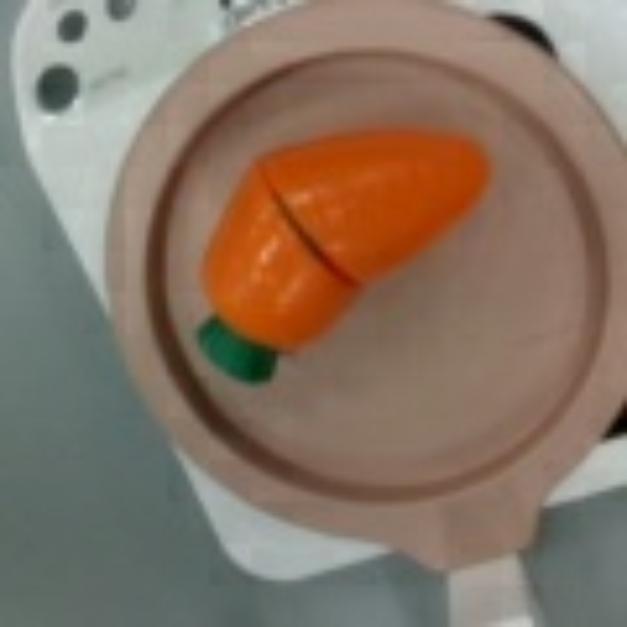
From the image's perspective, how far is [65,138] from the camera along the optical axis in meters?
0.211

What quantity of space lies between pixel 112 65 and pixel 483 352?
12.1 cm

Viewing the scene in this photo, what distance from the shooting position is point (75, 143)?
210 mm

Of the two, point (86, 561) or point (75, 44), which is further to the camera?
point (86, 561)

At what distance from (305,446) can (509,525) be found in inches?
2.25

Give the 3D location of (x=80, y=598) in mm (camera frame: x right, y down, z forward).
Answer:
(-94, 95, 292)

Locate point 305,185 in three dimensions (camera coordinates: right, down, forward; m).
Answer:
(-0.007, -0.031, 0.161)

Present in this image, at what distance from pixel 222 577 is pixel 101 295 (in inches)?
4.68

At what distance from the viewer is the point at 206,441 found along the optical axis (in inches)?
8.18

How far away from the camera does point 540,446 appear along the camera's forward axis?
0.198 meters

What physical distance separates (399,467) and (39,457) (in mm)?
135

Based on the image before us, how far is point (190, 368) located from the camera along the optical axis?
0.211 meters

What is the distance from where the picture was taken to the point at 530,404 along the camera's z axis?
20.2 cm

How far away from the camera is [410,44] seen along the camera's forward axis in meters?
0.174

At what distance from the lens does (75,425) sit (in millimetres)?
269

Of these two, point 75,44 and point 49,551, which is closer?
point 75,44

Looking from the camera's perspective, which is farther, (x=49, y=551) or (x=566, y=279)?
(x=49, y=551)

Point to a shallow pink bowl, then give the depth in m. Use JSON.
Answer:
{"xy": [551, 431], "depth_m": 0.197}
